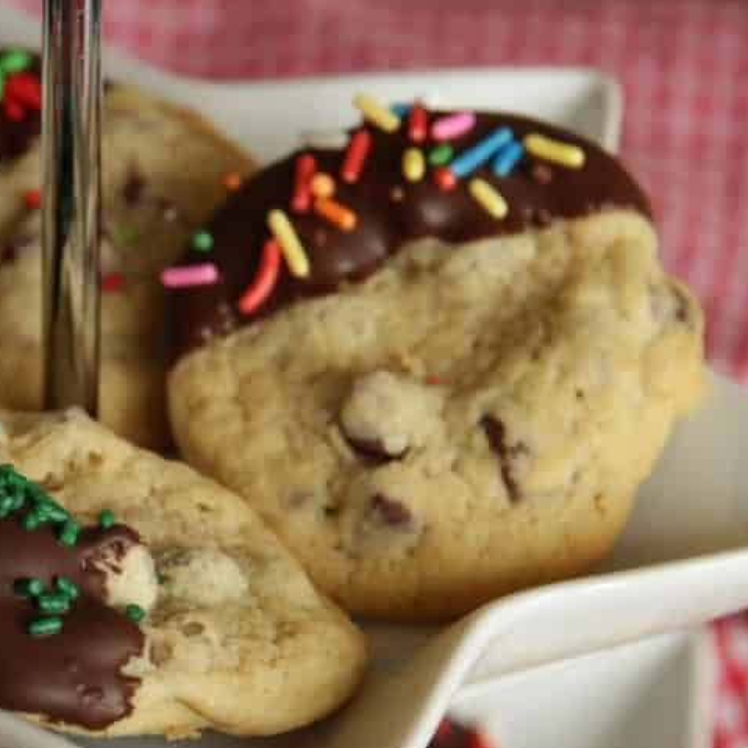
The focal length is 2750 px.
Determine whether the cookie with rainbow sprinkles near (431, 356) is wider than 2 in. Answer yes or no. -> Yes.
